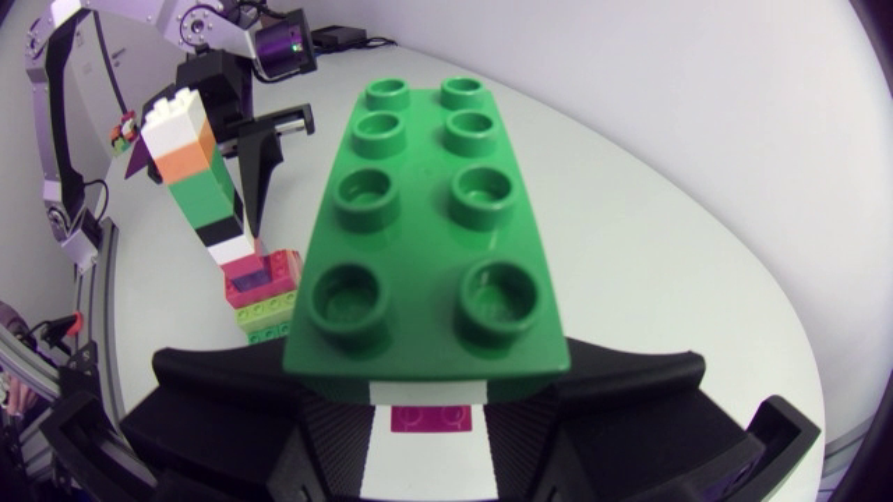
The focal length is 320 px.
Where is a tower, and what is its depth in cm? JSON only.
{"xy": [203, 173], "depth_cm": 14.2}
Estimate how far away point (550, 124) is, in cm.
55.0
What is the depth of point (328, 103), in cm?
60.4
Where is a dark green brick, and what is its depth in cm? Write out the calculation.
Position in the image: (434, 237)
Edge pixels: (310, 242), (540, 239)
Span in pixels = √((540 - 310)² + (242 - 239)²) = 230 px
Actual span ≈ 4.7 cm
Depth = focal length · actual span / span in pixels = 320 · 4.7 / 230 = 6.5 cm
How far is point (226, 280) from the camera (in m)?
0.226
